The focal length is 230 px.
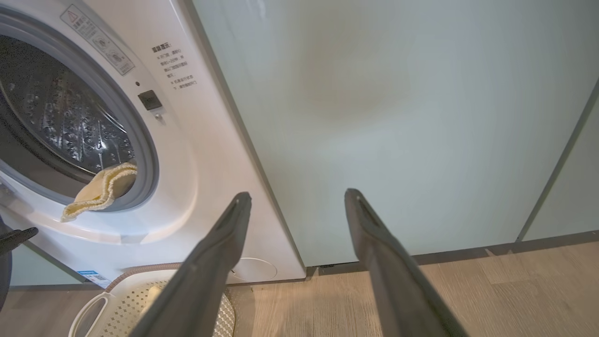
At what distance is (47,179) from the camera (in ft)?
1.347

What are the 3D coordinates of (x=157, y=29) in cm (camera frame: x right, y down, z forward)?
(-14.1, -14.0, 22.2)

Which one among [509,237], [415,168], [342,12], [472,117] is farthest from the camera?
[509,237]

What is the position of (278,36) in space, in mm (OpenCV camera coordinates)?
(-20, -132, 228)

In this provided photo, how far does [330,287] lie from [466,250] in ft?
0.990

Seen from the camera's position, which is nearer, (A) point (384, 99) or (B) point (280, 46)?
(B) point (280, 46)

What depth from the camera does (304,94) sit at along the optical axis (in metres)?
0.263

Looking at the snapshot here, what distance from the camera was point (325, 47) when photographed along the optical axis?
23.3 cm

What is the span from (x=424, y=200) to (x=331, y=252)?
20.4 cm

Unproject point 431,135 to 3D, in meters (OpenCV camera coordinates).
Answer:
(0.172, -0.043, 0.294)

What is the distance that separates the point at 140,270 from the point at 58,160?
290 millimetres

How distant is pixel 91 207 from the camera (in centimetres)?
37.9

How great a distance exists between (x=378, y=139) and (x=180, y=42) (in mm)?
253

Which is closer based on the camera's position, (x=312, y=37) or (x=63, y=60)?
(x=312, y=37)

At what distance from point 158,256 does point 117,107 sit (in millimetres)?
347

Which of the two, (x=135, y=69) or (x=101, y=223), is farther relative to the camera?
(x=101, y=223)

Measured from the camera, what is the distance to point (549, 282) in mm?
437

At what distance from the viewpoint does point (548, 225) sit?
0.405 metres

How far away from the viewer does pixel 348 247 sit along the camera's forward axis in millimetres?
452

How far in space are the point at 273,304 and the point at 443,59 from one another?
56.8cm

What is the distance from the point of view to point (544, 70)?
243mm

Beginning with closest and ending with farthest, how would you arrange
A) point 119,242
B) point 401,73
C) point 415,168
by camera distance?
point 401,73
point 415,168
point 119,242

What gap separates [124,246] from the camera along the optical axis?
1.576 ft
